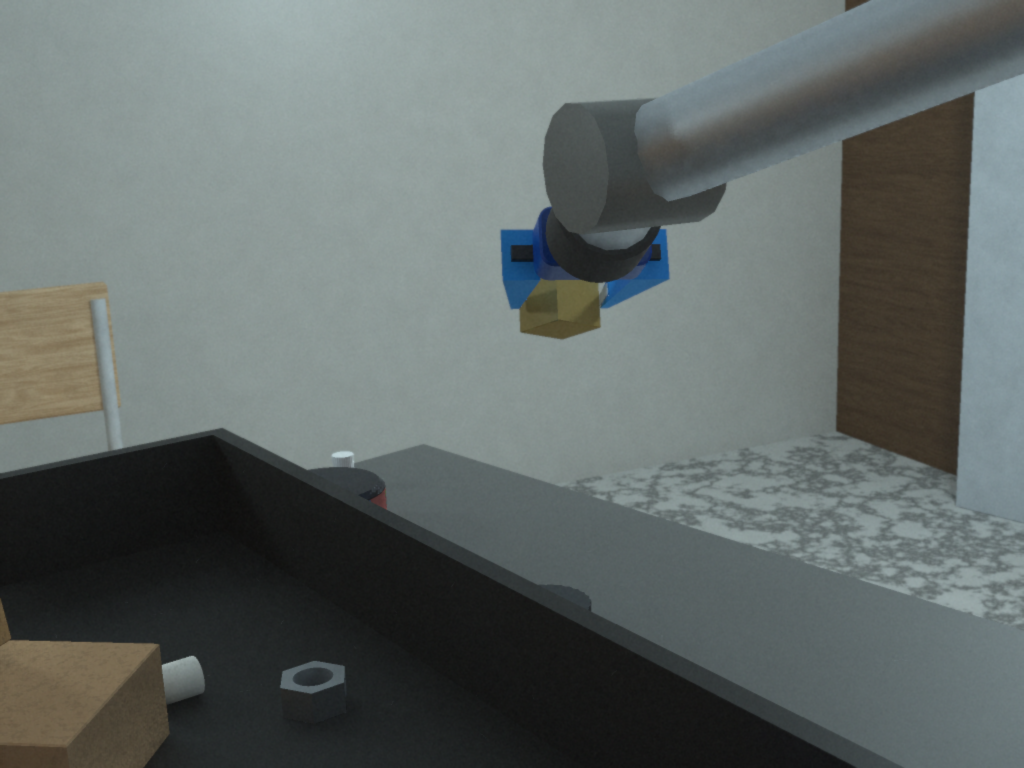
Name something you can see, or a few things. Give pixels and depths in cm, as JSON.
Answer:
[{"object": "cube", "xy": [561, 309], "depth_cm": 95.8}]

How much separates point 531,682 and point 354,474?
0.348 m

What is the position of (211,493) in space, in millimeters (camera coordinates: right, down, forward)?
(-213, 78, 922)

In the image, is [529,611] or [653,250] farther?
[653,250]

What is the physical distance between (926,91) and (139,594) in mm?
557

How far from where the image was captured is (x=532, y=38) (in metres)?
3.548

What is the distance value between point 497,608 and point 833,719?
6.95 inches

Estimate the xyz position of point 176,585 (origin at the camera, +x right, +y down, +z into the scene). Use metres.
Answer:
(-0.216, 0.130, 0.837)

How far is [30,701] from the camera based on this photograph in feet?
1.910

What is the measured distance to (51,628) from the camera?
0.779 metres

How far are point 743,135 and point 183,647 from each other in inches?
16.62

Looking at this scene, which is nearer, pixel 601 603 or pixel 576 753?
pixel 576 753

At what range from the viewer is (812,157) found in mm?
4020

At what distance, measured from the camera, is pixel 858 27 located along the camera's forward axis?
1.873 ft

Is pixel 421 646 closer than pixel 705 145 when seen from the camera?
No

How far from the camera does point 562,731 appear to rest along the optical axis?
0.613 meters

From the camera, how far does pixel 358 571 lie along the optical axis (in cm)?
76.2

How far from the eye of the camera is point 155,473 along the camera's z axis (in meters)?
0.895
